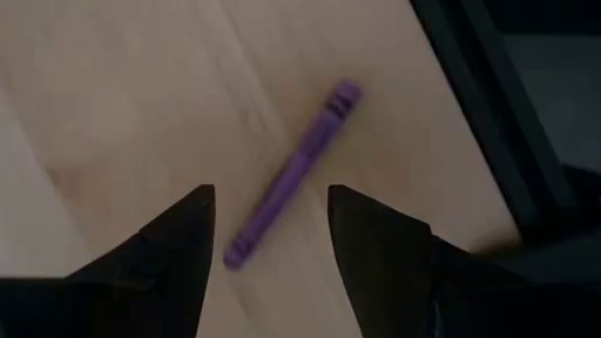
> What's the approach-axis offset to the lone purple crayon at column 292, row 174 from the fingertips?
about 2.9 cm
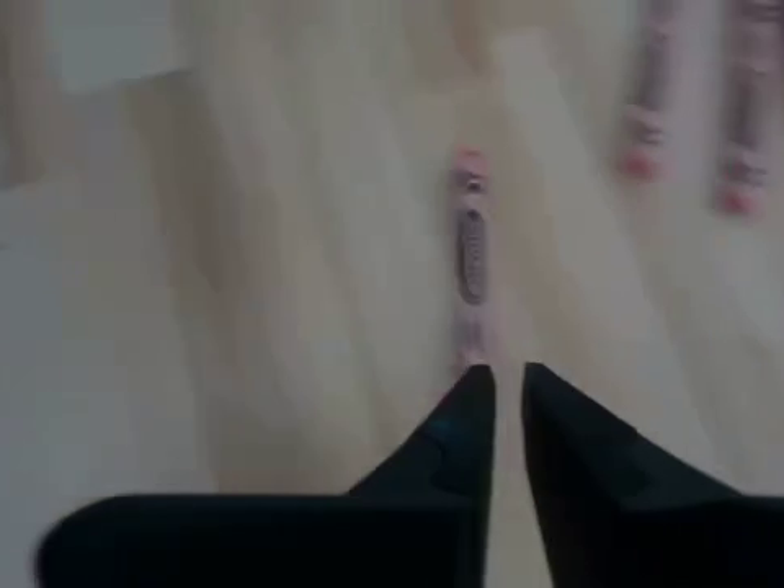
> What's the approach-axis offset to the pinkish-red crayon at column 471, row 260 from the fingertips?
about 6.9 cm
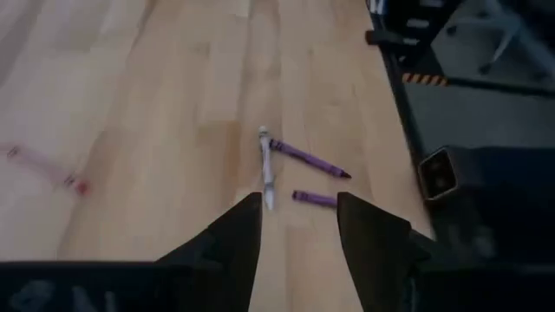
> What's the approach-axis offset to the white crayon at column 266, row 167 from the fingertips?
about 16.9 cm
